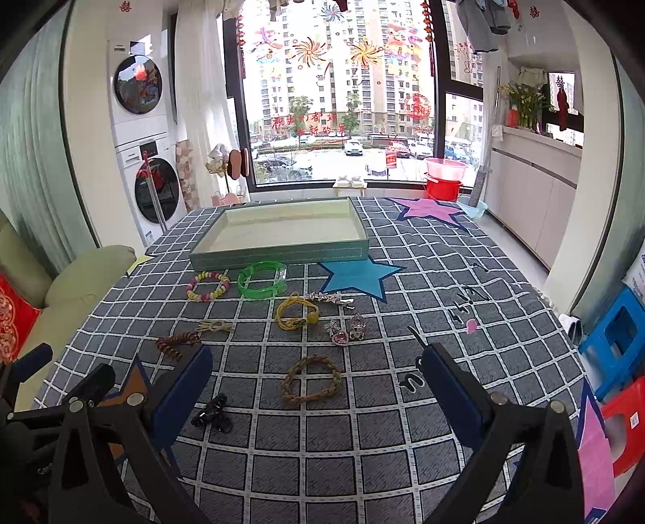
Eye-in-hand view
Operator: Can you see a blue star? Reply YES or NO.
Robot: YES.
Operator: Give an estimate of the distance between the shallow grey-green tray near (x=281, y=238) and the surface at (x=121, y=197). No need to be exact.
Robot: ~40 in.
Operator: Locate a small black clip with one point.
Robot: (x=213, y=414)
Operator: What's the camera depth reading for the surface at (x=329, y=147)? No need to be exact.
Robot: ~78 in.
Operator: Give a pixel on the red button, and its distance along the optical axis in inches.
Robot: I don't see a red button.
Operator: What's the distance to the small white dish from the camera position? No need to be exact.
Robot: This image doesn't seem to have a small white dish in it.
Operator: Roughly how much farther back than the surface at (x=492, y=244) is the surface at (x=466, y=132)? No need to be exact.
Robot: ~49 in.
